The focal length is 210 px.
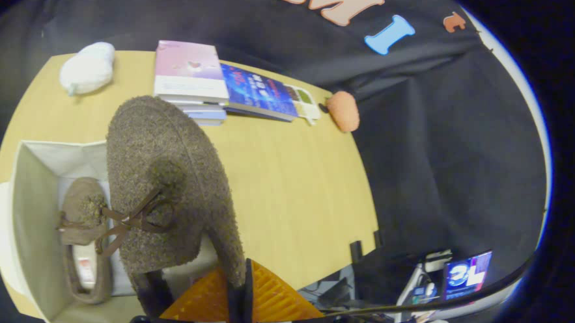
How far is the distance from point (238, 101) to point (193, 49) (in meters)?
0.22

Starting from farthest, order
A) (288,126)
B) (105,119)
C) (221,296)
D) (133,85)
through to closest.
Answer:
(288,126), (133,85), (105,119), (221,296)

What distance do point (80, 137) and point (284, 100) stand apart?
1.855 feet

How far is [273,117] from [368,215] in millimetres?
532

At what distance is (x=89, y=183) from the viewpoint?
0.768 ft

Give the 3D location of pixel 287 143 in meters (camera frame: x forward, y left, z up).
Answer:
(0.626, -0.001, 0.059)

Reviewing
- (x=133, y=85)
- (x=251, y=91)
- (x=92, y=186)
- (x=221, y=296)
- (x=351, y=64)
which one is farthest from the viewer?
(x=351, y=64)

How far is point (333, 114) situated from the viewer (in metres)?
0.86

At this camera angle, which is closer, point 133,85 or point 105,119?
point 105,119

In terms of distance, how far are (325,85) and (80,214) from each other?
45.80 inches

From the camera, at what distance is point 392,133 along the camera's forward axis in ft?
4.17

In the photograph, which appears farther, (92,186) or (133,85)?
(133,85)

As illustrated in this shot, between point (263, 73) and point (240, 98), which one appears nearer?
point (240, 98)

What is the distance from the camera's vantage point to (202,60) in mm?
454

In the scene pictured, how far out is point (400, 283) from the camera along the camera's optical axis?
1.20 meters

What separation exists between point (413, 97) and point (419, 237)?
1028 millimetres

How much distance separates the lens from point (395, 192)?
1.29 m

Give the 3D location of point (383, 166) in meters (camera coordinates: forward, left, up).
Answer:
(1.337, -0.646, -0.017)

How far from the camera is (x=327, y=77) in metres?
1.01

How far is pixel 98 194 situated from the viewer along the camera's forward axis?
0.23m

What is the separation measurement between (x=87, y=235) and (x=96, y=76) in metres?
0.38

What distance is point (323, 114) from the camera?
862 millimetres

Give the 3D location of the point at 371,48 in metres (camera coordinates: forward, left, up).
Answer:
(0.826, -0.429, 0.623)
